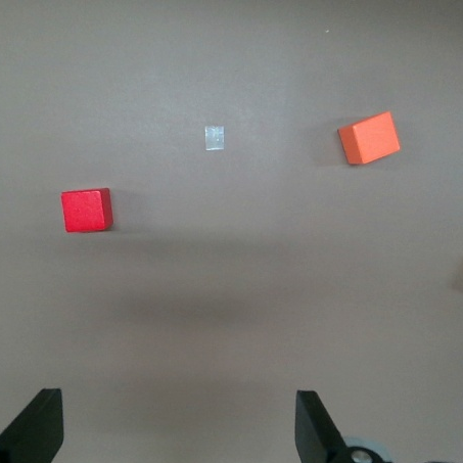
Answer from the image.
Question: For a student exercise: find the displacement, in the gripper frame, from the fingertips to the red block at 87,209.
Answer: 0.135 meters to the left; 0.084 meters up; 0.328 meters forward

